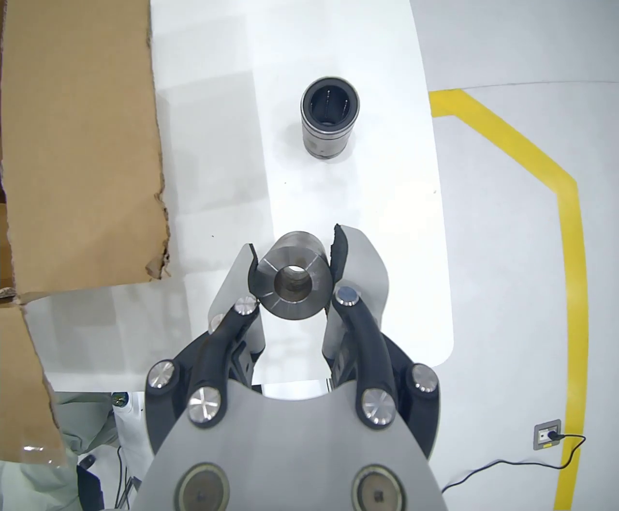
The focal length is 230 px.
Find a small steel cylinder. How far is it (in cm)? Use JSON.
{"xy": [330, 103], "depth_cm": 22.5}
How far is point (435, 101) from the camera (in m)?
0.812
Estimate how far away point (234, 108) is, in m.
0.271
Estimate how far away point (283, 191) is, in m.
0.273
